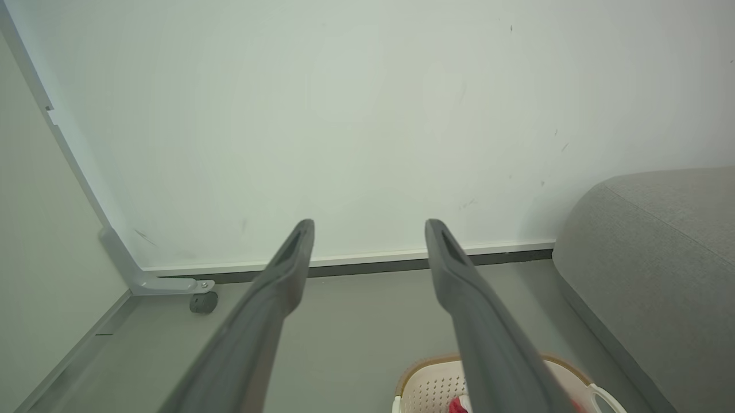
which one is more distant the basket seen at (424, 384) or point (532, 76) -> point (532, 76)
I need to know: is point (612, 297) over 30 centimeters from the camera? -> yes
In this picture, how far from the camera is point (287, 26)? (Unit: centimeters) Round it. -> 48 centimeters
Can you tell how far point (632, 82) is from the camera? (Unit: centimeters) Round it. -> 57 centimeters
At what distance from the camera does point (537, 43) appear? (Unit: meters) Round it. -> 0.52 meters
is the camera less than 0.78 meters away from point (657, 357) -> yes
